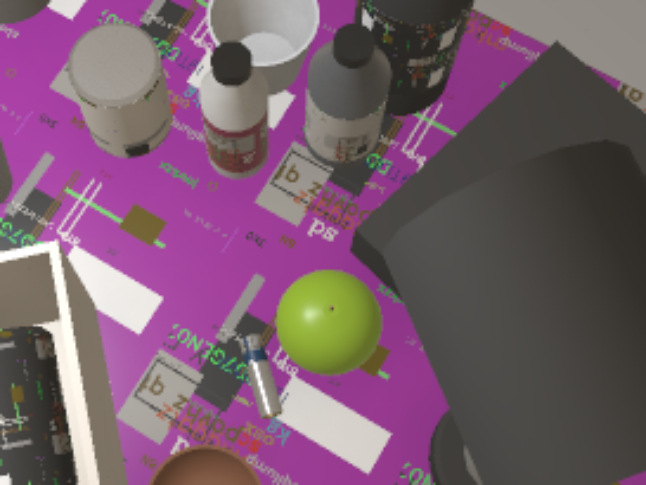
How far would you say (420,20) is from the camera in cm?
80.3

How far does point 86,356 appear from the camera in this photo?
0.75m

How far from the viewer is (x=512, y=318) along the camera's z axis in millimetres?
302

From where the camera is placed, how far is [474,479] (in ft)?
2.71

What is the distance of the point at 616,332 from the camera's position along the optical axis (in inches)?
11.63

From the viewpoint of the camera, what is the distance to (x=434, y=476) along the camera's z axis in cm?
84.8

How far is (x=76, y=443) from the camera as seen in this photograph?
853 millimetres

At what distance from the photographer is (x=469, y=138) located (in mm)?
890
